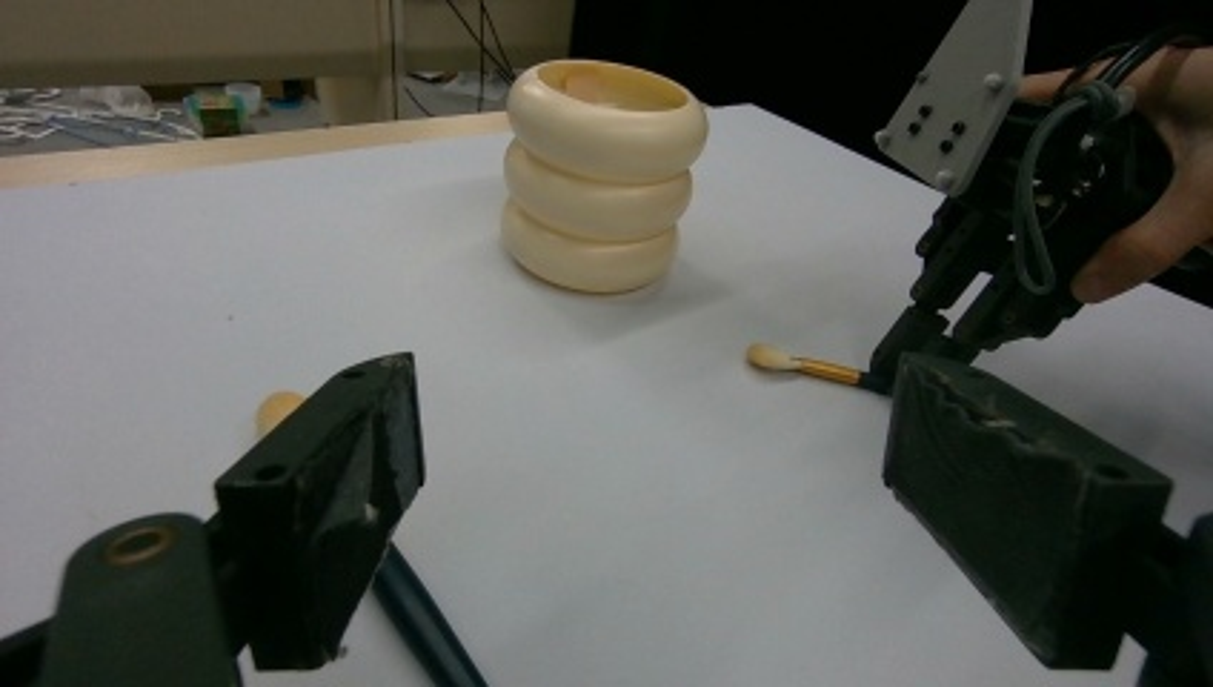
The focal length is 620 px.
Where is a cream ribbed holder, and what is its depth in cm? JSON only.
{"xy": [607, 121], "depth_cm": 28.0}
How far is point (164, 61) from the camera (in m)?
1.35
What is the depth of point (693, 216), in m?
0.44
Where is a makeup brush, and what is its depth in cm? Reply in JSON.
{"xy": [765, 356], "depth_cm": 31.0}
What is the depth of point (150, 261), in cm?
30.5
